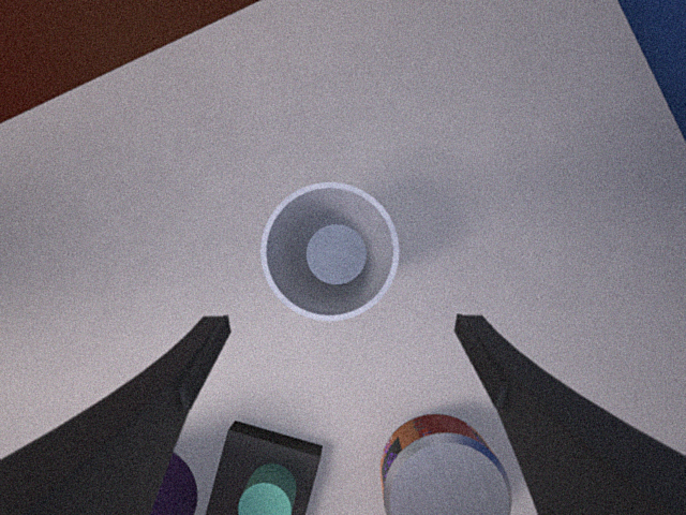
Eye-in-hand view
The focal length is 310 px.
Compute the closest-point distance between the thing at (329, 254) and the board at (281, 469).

About 11.6 cm

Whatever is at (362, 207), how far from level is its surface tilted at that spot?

About 81 deg

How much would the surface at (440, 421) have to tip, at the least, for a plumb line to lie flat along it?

About 0 deg

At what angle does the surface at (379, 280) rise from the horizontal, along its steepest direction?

About 81 deg

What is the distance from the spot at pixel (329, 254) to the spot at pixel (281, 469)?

About 15.9 cm

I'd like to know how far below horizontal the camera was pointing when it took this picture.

About 88 deg

